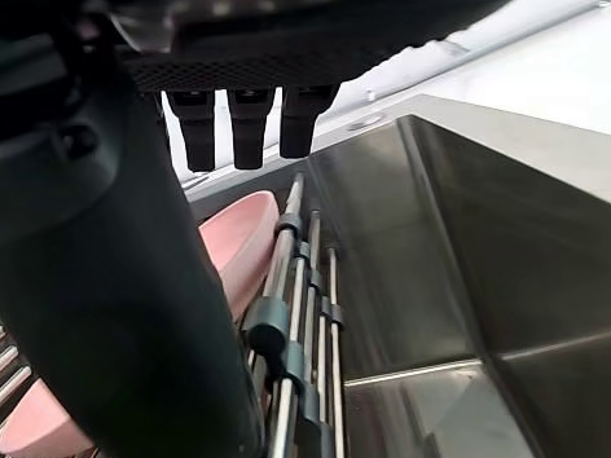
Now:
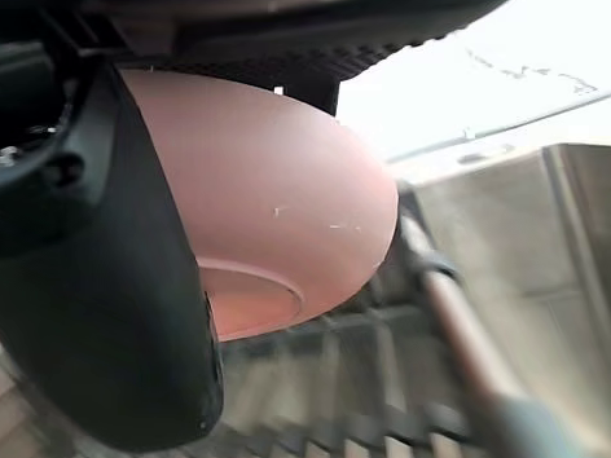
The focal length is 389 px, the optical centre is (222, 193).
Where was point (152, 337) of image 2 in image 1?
on the gripper
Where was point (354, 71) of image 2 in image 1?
on the gripper
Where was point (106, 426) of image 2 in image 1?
on the gripper
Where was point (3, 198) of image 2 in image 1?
on the gripper
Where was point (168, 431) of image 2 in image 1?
on the gripper
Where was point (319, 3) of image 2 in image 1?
on the gripper
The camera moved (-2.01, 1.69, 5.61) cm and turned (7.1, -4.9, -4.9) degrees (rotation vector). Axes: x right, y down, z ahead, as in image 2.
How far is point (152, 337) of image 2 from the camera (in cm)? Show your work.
Same point in image 1: it moves with the camera, so can't triangulate
Depth ≈ 6.2 cm
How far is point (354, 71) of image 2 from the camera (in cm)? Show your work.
Same point in image 1: it moves with the camera, so can't triangulate
Depth ≈ 7.4 cm
